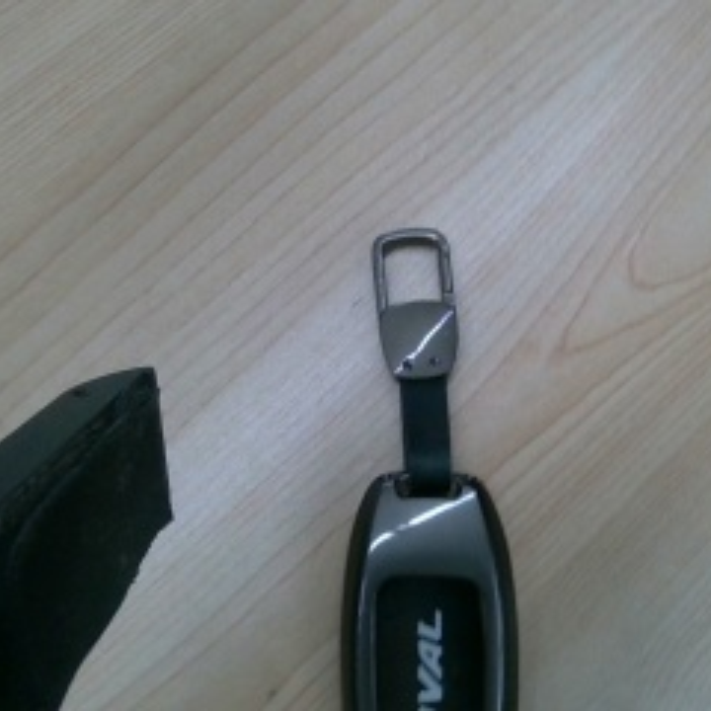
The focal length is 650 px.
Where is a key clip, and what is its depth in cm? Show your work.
Pixel: (419, 321)
Edge pixels: (377, 307), (454, 300)
Apparent size = √((454 − 377)² + (307 − 300)²) = 77 px
Physical size ≈ 2.1 cm
Depth = focal length × physical size ÷ apparent size = 650 × 2.1 ÷ 77 = 17.7 cm
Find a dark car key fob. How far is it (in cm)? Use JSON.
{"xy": [425, 605], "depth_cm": 15.3}
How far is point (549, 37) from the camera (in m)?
0.194
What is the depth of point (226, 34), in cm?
19.8
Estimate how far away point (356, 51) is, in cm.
19.5
